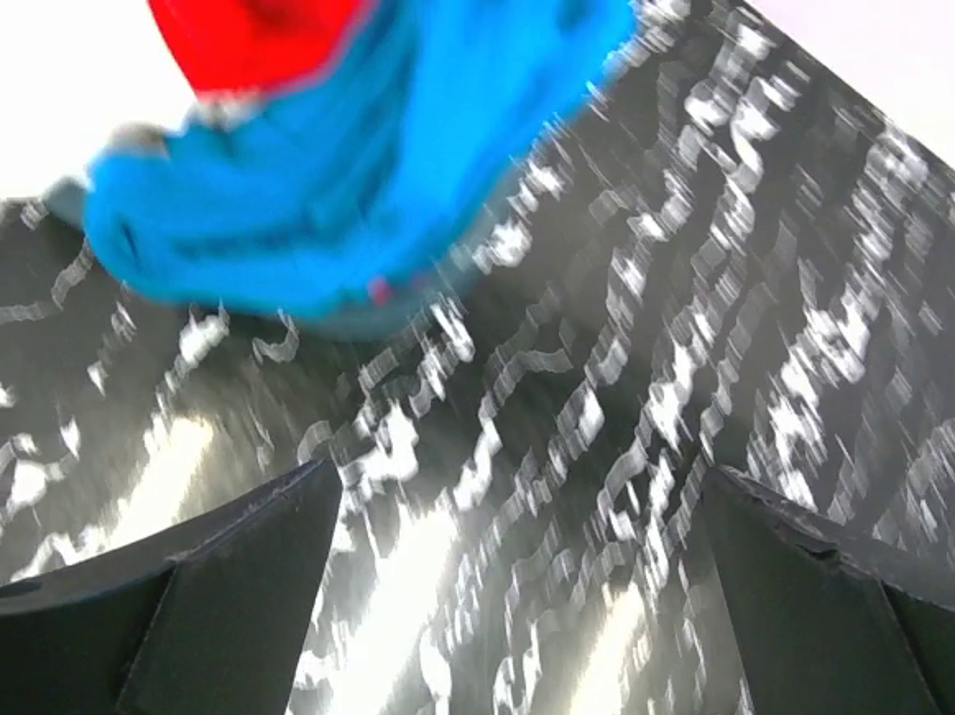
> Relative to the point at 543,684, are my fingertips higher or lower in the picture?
In the picture, the fingertips appear higher than the point at 543,684.
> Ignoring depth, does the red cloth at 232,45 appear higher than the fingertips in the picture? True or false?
True.
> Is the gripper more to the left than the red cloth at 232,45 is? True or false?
False
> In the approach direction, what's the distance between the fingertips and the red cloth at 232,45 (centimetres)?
The approach depth from the fingertips to the red cloth at 232,45 is about 16.2cm.
